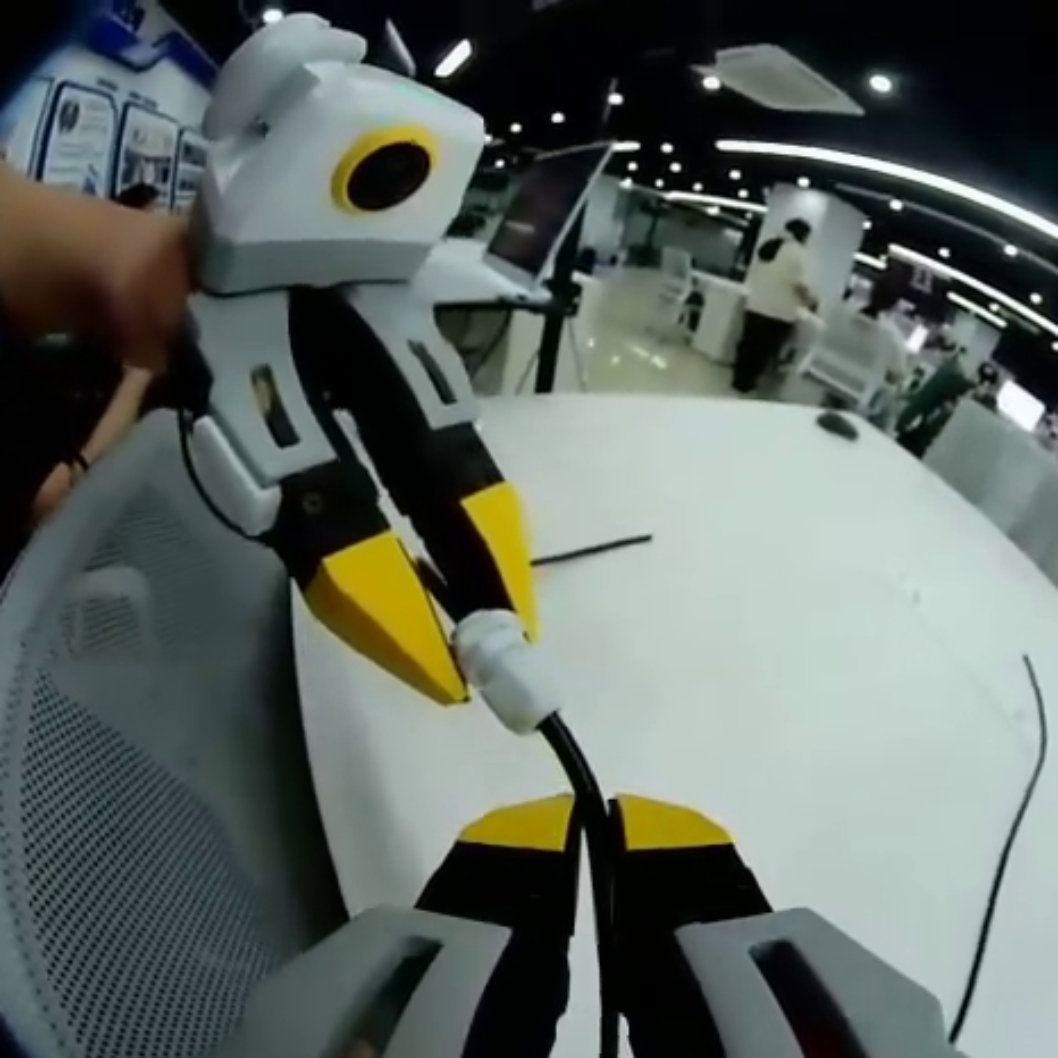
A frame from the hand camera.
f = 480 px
Measured across, the gland comes to twenty millimetres.
The depth of the gland is one hundred nineteen millimetres.
